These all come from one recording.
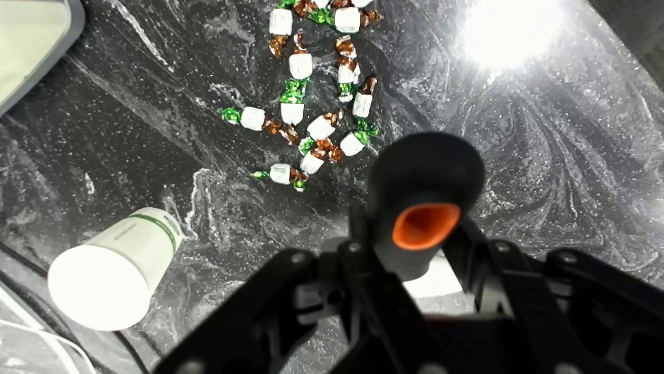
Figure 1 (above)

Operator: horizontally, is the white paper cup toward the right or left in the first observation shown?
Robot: Left.
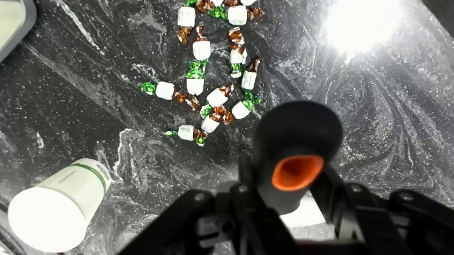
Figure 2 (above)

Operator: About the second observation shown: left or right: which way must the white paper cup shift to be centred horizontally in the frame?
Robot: Right.
